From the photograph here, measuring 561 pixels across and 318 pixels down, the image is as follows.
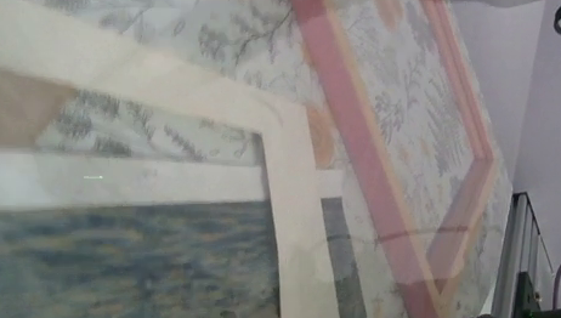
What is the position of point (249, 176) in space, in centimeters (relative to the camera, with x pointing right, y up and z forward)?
(-1.3, -0.8, 24.5)

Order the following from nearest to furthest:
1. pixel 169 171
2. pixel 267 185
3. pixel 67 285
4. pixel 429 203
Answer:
pixel 67 285 < pixel 169 171 < pixel 267 185 < pixel 429 203

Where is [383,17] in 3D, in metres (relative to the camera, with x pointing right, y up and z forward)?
(0.091, 0.125, 0.456)

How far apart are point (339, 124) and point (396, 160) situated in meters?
0.091

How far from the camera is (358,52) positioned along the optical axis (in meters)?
0.391

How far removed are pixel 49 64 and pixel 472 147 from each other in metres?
0.525

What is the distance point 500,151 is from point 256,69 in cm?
65.4

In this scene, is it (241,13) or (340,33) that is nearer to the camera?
(241,13)

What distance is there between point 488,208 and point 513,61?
0.273m

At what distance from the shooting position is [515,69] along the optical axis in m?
0.759

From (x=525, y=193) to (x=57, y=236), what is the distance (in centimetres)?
80.8

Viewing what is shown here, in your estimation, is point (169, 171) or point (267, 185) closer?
point (169, 171)

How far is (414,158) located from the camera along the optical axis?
0.435 metres

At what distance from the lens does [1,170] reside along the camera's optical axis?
153mm

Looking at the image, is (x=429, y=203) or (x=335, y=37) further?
(x=429, y=203)

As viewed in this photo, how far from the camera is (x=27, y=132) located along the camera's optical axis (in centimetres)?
16.2

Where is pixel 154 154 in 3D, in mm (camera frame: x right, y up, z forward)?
(-46, 2, 202)

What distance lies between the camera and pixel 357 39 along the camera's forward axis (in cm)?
39.8

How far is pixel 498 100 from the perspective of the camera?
2.583 ft

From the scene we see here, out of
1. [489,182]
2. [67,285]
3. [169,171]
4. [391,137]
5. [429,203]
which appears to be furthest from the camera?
[489,182]

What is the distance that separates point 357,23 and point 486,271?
30.1 centimetres

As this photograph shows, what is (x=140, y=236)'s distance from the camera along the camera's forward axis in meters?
0.186

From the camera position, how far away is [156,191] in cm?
19.6
